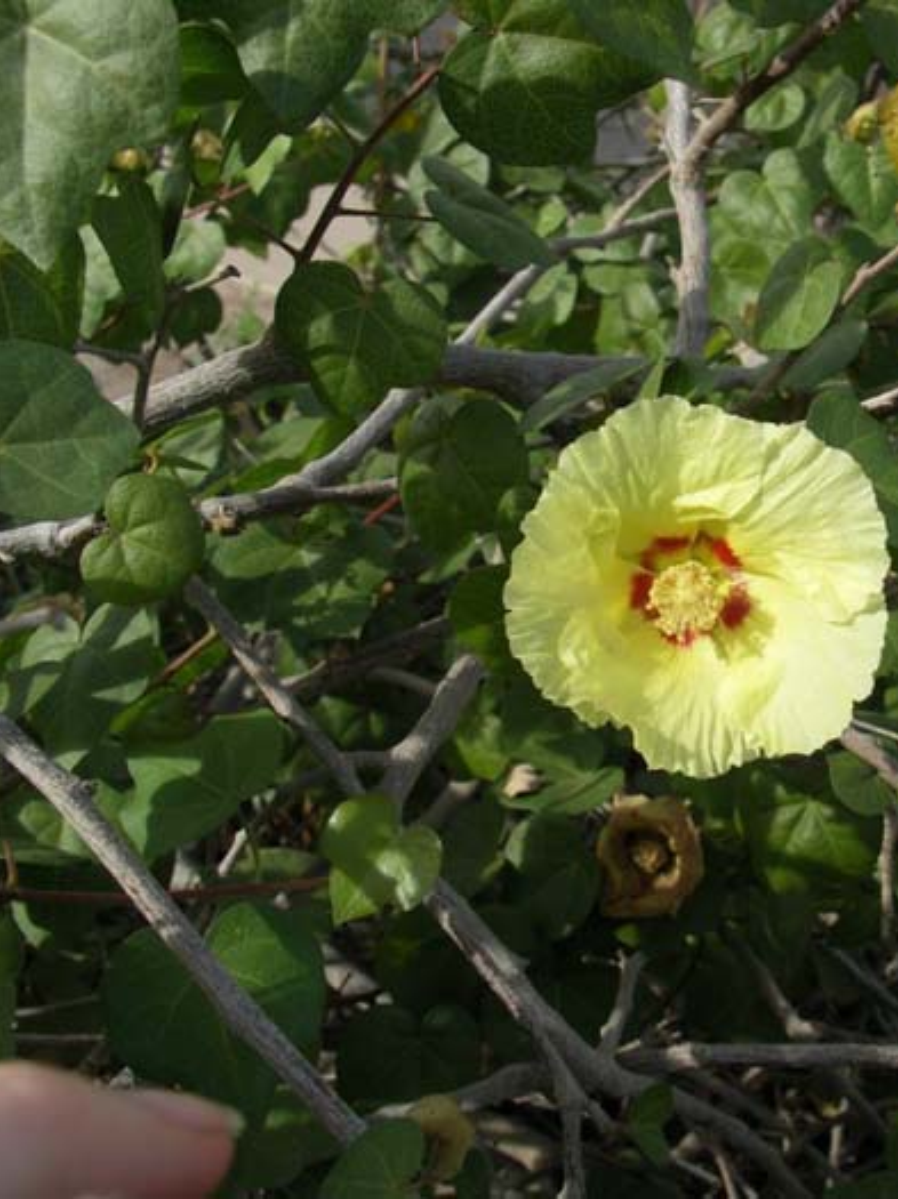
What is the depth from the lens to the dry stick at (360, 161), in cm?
26.5
